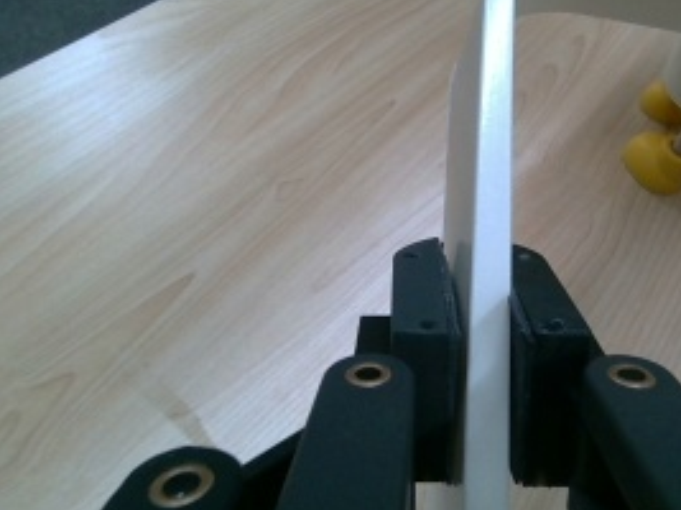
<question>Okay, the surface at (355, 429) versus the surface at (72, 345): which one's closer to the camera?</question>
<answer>The surface at (355, 429)</answer>
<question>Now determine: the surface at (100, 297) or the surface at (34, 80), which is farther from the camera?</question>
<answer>The surface at (34, 80)</answer>
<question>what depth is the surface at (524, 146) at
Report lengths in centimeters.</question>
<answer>35.8 centimetres</answer>
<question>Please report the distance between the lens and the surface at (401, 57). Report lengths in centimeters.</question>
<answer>39.9 centimetres</answer>
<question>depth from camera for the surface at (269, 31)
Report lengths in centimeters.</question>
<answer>40.8 centimetres</answer>
